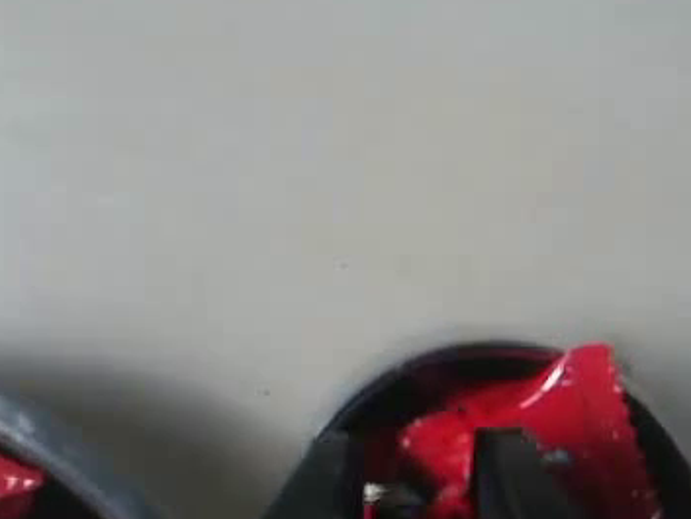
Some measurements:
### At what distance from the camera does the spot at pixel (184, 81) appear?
23.3cm

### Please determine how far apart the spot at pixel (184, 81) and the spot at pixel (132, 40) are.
1.6cm

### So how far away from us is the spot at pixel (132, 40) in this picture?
23.5cm

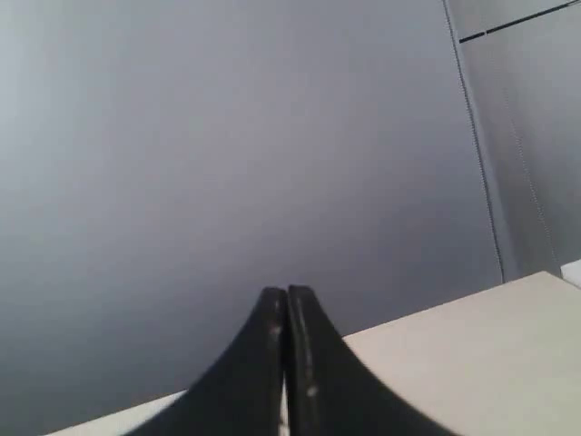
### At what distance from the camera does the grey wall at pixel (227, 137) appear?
79.7cm

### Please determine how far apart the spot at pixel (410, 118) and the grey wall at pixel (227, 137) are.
33.7cm

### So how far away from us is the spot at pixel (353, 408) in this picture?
6.6cm

